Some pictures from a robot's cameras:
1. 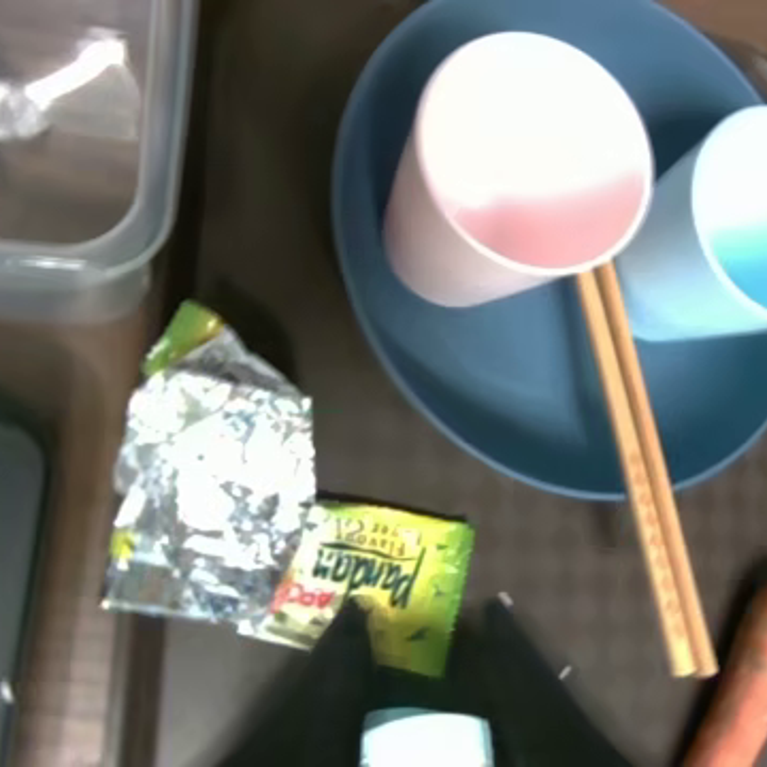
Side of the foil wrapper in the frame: left.
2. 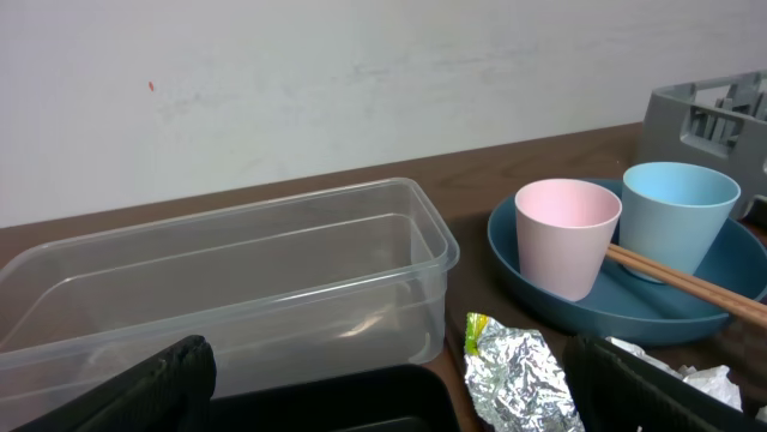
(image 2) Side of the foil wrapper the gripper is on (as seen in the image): left
